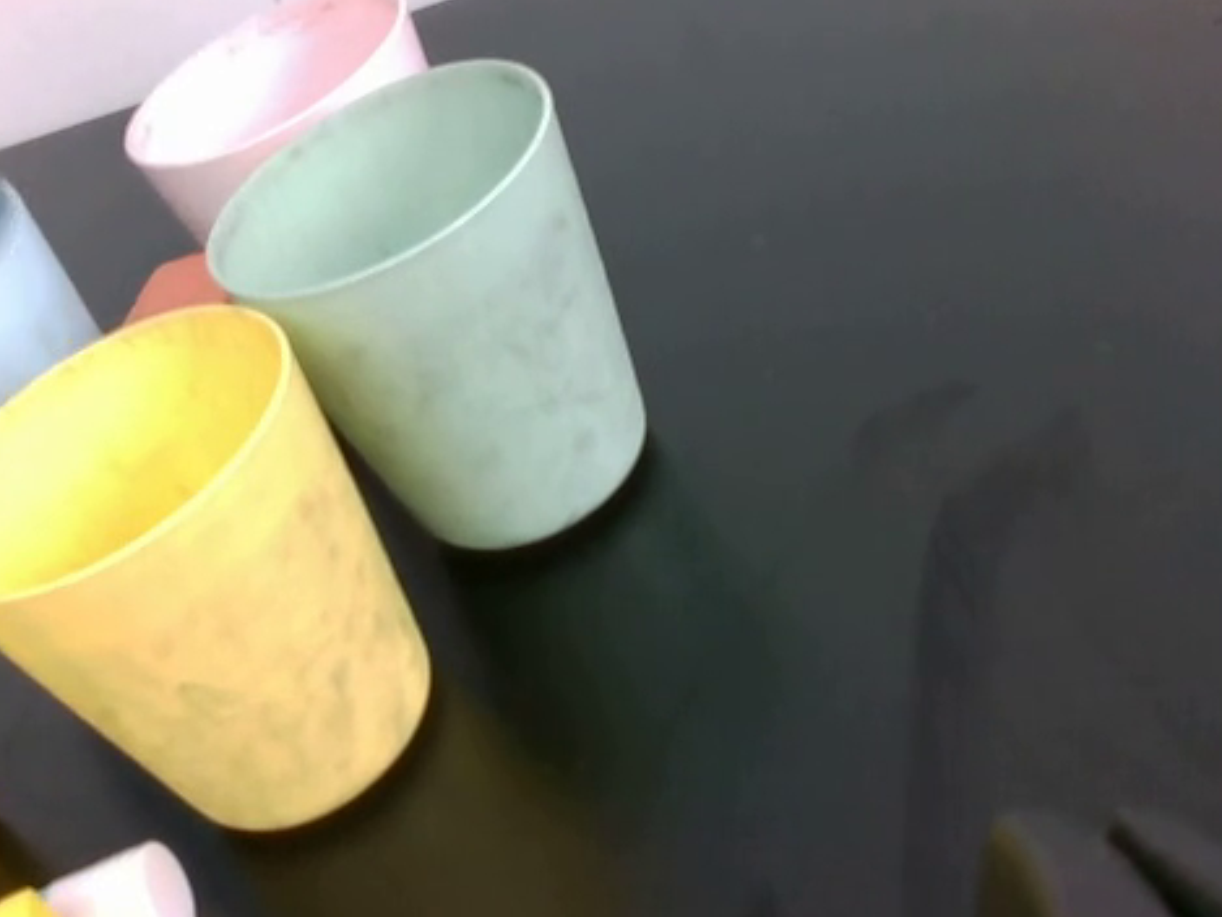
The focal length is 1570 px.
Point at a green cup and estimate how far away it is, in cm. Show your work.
Location: (355, 222)
Edges: (329, 118), (623, 477)
Size in pixels = sqrt((623 - 329)^2 + (477 - 118)^2) = 464 px
Physical size: about 10.4 cm
Distance from the camera = focal length * physical size / size in pixels = 1570 * 10.4 / 464 = 35.2 cm
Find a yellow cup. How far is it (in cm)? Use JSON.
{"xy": [251, 631], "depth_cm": 27.8}
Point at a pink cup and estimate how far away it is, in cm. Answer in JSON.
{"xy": [316, 53], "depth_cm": 41.3}
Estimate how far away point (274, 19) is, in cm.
41.7
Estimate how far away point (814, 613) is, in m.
0.303
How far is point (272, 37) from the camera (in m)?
0.418
